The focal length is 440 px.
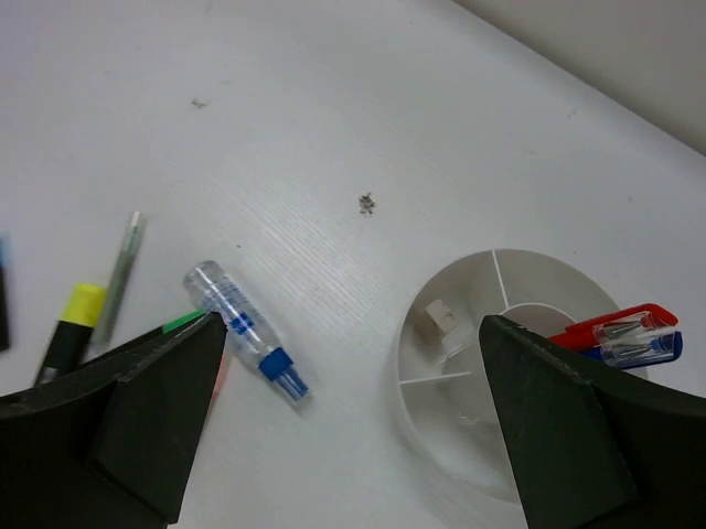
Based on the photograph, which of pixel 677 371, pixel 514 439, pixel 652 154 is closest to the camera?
pixel 514 439

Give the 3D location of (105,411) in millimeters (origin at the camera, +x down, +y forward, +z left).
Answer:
(28, 81, 46)

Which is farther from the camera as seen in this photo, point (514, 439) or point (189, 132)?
point (189, 132)

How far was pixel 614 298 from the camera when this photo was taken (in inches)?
14.26

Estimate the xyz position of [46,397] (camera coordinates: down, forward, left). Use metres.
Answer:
(0.024, 0.077, 0.054)

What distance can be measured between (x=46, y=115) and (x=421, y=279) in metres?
0.40

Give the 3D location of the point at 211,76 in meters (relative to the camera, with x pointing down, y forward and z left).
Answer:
(-0.190, 0.441, 0.141)

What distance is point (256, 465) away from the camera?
312 millimetres

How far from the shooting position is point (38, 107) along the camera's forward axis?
424 mm

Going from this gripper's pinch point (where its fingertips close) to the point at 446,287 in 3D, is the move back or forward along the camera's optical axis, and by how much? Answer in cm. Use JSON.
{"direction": "forward", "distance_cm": 12.8}

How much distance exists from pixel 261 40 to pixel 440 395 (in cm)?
40.1

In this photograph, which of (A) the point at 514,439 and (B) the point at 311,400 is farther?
(B) the point at 311,400

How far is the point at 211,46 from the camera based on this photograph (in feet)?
1.49

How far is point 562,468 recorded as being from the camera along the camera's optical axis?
0.09 m

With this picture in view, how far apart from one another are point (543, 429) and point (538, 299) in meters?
0.20

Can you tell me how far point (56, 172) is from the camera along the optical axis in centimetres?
39.7

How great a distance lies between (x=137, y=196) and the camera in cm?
39.0

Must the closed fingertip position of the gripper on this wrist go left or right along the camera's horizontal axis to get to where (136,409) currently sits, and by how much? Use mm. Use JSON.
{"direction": "left", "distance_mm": 46}

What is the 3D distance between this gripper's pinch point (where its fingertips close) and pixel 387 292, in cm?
21.4

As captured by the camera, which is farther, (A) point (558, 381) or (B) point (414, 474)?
(B) point (414, 474)

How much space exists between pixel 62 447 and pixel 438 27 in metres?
0.51

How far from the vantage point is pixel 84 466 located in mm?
74

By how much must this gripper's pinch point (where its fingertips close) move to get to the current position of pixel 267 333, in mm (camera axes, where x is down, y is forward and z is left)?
(32, 174, 61)

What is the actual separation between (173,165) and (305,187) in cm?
12.5

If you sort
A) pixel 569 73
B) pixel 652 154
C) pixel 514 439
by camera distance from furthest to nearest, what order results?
1. pixel 569 73
2. pixel 652 154
3. pixel 514 439

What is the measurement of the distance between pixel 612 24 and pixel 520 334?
415 mm

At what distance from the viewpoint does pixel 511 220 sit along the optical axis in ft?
1.27
